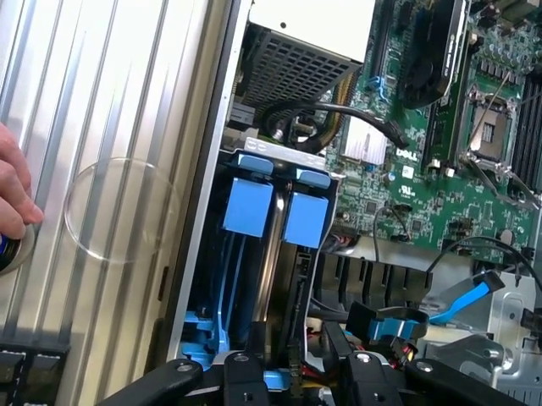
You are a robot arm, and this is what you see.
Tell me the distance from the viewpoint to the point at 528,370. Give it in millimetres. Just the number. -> 292
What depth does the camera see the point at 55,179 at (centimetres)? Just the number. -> 28.4
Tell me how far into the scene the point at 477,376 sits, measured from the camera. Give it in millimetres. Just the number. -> 214
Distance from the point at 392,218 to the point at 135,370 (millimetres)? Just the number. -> 289
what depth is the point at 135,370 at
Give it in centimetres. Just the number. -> 29.9
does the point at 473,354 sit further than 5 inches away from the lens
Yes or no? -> yes
